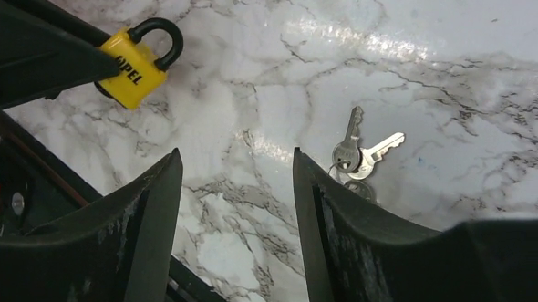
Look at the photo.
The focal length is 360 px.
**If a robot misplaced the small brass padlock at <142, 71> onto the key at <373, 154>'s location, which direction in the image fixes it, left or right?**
left

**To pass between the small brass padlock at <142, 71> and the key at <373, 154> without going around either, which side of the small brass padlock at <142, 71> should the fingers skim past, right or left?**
right

